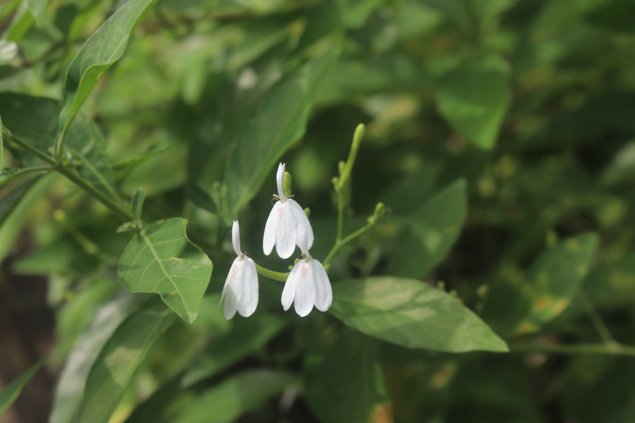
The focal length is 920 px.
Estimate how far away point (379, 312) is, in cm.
26.8
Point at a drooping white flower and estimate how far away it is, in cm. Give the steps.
Pixel: (240, 282)
Endpoints: (237, 221), (240, 314)
Size in pixels = sqrt((240 - 237)^2 + (314 - 221)^2) = 93 px
Actual size ≈ 2.4 cm
Depth = focal length * actual size / size in pixels = 920 * 2.4 / 93 = 23.7 cm
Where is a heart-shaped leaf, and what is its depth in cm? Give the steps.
Pixel: (167, 266)
Endpoints: (136, 233), (200, 305)
Size in pixels = sqrt((200 - 136)^2 + (305 - 233)^2) = 96 px
Actual size ≈ 2.5 cm
Depth = focal length * actual size / size in pixels = 920 * 2.5 / 96 = 24.0 cm
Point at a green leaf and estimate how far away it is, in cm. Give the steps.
Pixel: (411, 315)
Endpoints: (333, 293), (507, 346)
Size in pixels = sqrt((507 - 333)^2 + (346 - 293)^2) = 182 px
Actual size ≈ 5.2 cm
Depth = focal length * actual size / size in pixels = 920 * 5.2 / 182 = 26.3 cm
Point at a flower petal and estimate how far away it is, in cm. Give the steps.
Pixel: (230, 291)
Endpoints: (226, 319), (237, 257)
Size in pixels = sqrt((237 - 226)^2 + (319 - 257)^2) = 63 px
Actual size ≈ 1.7 cm
Depth = focal length * actual size / size in pixels = 920 * 1.7 / 63 = 24.8 cm
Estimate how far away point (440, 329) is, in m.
0.258
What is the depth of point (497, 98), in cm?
33.2
